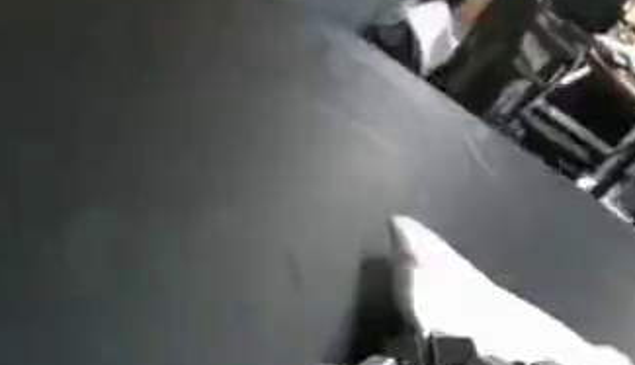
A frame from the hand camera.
the point at x=514, y=192 distance from lens (mm)	487
camera-to-point at x=573, y=26 distance (mm)	2387
shallower of the point at x=227, y=348 and the point at x=270, y=110	point at x=227, y=348
distance between the point at x=227, y=348 and the point at x=270, y=110 (mm)	182
deeper object, the point at x=606, y=338 vs the point at x=53, y=196	point at x=606, y=338
depth reading for the point at x=329, y=309 (mm)	258
